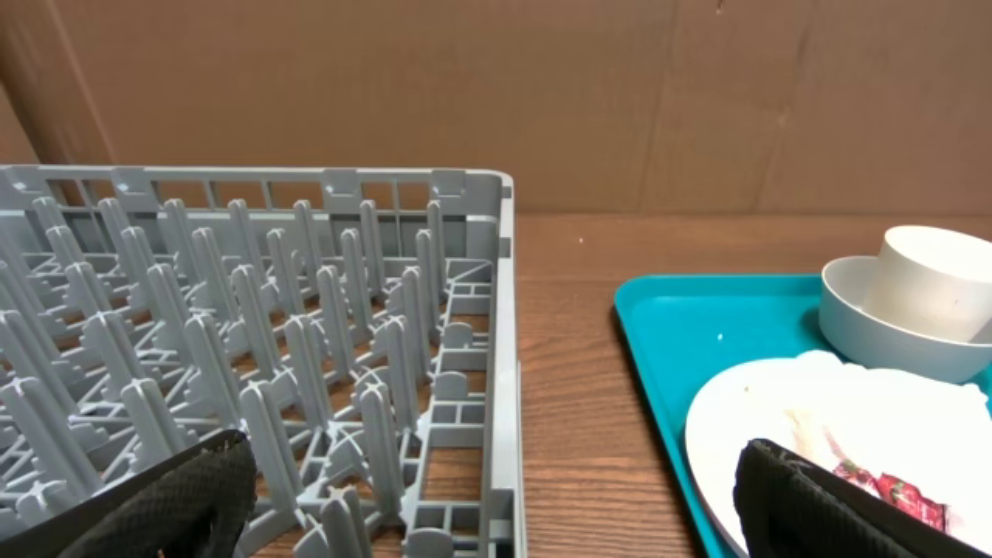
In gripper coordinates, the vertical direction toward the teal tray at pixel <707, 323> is down.
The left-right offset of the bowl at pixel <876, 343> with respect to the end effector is 26.1 cm right.
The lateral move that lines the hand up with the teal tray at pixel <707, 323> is 17.2 cm right.
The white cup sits 35.5 cm from the gripper's fingertips.
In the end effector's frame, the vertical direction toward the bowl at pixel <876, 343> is down.
